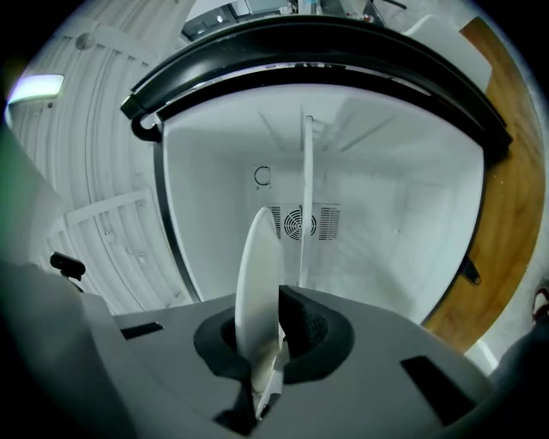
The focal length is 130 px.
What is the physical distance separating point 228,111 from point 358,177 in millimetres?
327

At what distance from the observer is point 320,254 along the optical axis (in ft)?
1.20

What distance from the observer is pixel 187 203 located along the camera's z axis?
0.20 meters

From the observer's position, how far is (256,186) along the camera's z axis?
34.0 centimetres

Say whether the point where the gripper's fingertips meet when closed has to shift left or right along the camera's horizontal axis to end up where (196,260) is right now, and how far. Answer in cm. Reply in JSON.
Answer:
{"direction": "left", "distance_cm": 14.3}

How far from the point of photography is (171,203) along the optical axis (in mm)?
175

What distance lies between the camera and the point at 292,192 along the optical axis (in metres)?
0.33

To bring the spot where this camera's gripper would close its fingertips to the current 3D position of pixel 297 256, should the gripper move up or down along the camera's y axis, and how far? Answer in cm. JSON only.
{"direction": "down", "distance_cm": 5.5}

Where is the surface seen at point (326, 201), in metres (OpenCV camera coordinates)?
(0.133, -0.047, 0.329)

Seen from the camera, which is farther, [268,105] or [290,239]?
[290,239]

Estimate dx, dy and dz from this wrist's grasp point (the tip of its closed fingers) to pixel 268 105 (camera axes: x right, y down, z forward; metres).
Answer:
(-0.003, -0.202, 0.031)

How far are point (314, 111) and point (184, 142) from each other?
0.689 ft

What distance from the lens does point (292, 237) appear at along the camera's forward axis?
35.7 cm

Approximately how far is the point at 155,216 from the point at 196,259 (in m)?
2.09

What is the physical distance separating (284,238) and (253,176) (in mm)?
191

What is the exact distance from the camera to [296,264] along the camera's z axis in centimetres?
37.4

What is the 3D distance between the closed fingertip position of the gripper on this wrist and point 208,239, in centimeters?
19.3

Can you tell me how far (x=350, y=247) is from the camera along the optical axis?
1.147 feet

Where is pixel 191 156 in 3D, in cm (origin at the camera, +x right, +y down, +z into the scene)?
(-14.9, -11.2, 19.3)

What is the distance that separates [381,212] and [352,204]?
0.306 ft

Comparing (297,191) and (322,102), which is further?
(297,191)

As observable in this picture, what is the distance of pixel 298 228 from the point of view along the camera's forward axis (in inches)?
13.78

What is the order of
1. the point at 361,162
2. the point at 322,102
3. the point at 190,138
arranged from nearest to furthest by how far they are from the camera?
the point at 322,102 < the point at 190,138 < the point at 361,162

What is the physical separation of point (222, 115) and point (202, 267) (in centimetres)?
26.9

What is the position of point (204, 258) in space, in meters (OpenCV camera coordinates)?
(-0.143, 0.078, 0.238)

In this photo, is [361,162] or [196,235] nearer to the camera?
[196,235]

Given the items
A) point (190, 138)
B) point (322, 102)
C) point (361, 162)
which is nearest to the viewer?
point (322, 102)
